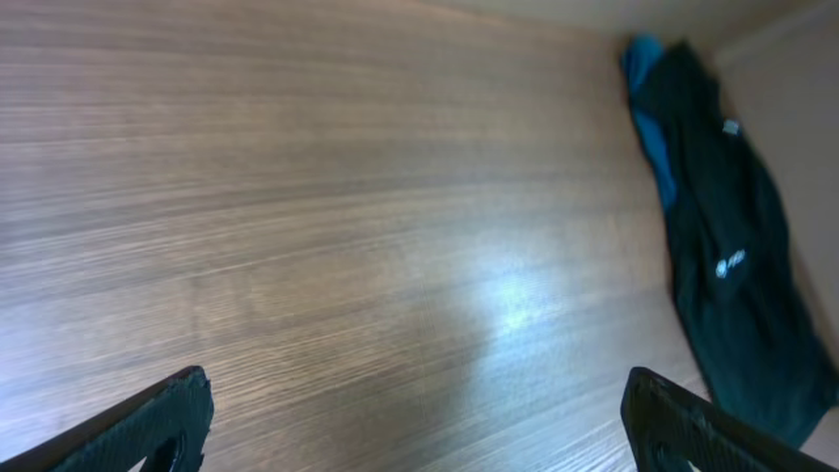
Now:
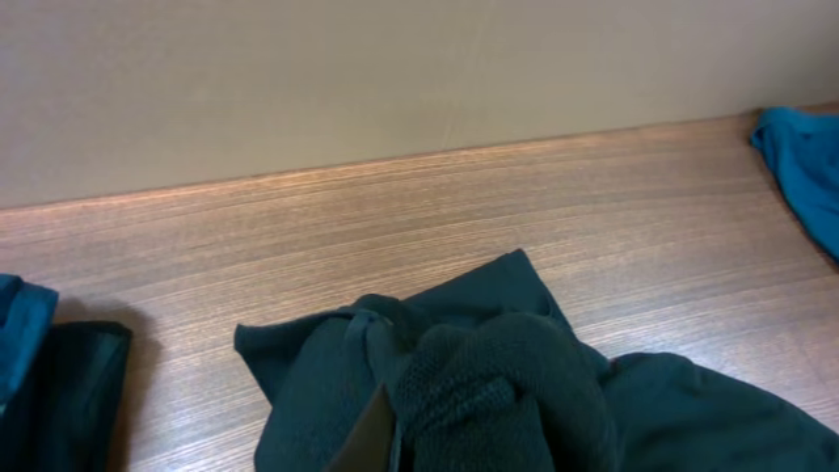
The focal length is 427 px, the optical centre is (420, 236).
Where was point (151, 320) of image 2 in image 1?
out of view
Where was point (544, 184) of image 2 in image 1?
[450, 52]
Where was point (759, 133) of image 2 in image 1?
[629, 55]
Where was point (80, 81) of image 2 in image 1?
out of view
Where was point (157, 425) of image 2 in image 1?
out of view
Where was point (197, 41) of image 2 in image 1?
out of view
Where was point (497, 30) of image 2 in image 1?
out of view
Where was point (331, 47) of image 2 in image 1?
out of view
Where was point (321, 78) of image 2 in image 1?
out of view
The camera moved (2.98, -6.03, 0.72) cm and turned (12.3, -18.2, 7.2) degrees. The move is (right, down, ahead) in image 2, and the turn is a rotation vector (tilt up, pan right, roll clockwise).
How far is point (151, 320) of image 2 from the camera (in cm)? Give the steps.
Match in image 1: out of view, so can't triangulate
Estimated depth ~ 35.5 cm
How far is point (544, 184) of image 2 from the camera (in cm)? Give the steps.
Match in image 1: (450, 52)
Lens distortion: small
With the camera's turn undone = (450, 52) rotated by (-12.3, 18.2, -7.2) degrees = (569, 134)
Shift in y = 134 - 184 = -50 px
Pixels from centre = 134 - 236 = -102 px
Depth = (focal length * move down - pixels from centre * move ahead) / shift = (427 * (-6.03) - (-102) * 0.72) / (-50) = (-2574.81 - (-73.44)) / (-50) = -2501.37 / (-50) = 50.0 cm
